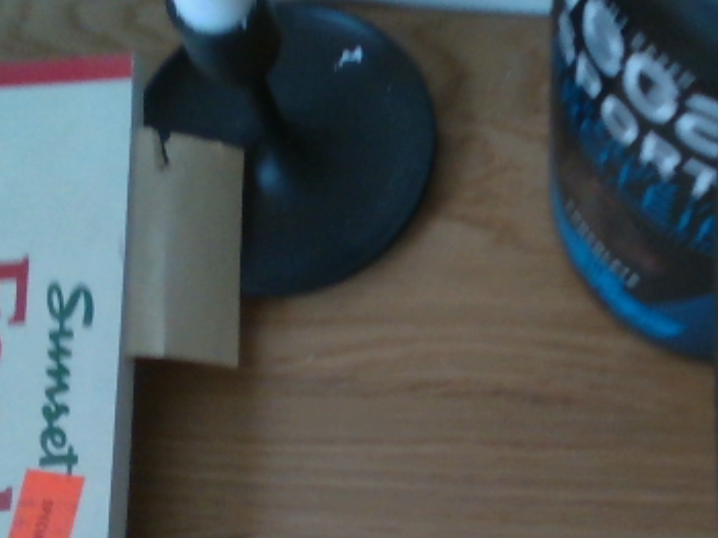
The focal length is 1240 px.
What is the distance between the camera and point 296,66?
41.2 cm

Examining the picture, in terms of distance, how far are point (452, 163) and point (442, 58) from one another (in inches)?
1.52

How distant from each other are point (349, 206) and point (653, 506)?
132 mm

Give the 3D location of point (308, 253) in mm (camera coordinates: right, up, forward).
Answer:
(-16, 5, 393)

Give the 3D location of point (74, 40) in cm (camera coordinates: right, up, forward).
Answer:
(-9.7, 7.9, 44.1)

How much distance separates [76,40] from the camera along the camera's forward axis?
1.447 feet

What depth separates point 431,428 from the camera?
15.08 inches

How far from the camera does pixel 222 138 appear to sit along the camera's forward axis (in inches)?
15.92

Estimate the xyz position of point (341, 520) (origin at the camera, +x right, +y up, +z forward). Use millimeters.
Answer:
(-5, -77, 382)

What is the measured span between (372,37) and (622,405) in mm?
144

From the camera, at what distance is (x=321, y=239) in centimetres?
39.4

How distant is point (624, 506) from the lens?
37.0 cm

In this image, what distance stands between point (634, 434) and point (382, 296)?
89mm

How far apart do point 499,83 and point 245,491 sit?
156 mm

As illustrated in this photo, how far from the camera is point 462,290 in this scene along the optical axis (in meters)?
0.391

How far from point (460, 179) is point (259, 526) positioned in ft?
0.416

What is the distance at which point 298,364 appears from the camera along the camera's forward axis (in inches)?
15.43

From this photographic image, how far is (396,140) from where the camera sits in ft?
1.314
